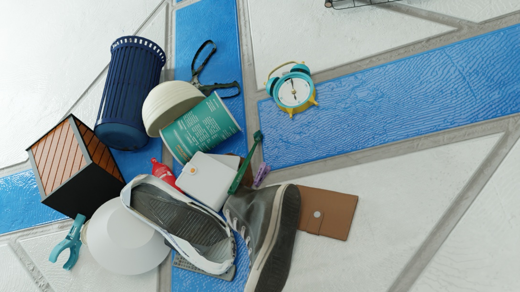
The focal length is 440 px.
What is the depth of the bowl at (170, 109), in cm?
95.8
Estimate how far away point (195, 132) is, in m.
0.88
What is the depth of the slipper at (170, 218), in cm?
85.4
